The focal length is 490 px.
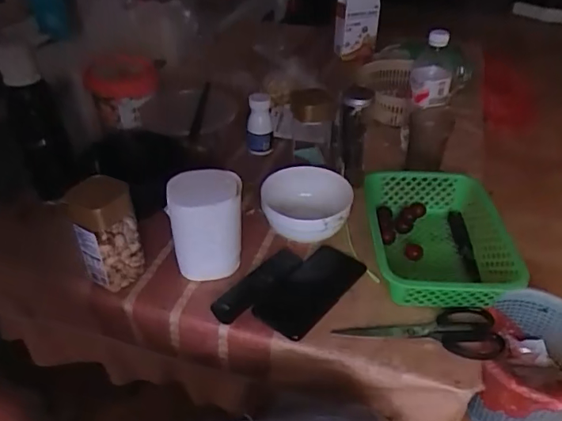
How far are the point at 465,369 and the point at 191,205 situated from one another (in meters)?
0.374

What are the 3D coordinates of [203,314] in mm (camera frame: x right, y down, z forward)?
(-101, 135, 637)

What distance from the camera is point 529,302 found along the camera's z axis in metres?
0.953

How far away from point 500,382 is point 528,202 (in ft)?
2.692

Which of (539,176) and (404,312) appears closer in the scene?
(404,312)

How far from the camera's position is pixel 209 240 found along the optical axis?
2.038 ft

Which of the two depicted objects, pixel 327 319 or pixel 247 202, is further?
pixel 247 202

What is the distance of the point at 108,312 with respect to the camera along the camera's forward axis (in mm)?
692

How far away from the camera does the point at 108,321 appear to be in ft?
2.306

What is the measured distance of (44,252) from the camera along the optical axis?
0.718m

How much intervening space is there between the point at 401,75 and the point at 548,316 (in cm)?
58.3

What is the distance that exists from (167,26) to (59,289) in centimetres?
78.0

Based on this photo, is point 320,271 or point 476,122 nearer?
point 320,271

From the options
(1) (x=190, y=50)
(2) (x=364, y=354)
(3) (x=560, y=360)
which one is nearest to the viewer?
(2) (x=364, y=354)

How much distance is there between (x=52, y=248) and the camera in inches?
28.54

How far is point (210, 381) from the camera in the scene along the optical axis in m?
0.690

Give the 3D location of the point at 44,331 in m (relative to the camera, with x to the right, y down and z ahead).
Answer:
(-0.357, 0.184, 0.744)

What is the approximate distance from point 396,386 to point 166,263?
1.093 feet

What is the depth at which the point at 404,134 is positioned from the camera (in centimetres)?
94.6

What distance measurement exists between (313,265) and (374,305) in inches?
3.89

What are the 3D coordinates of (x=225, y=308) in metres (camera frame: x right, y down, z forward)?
(-0.069, 0.122, 0.613)

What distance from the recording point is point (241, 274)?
0.687m

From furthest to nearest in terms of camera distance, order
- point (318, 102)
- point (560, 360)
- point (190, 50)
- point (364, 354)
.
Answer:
1. point (190, 50)
2. point (560, 360)
3. point (318, 102)
4. point (364, 354)
